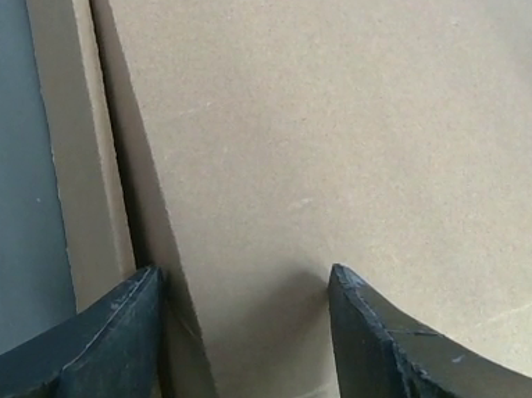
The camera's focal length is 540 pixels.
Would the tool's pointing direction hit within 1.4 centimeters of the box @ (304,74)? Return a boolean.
False

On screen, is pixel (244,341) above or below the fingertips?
Below

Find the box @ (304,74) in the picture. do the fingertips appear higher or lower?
Lower

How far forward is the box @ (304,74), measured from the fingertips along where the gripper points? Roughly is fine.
7 centimeters

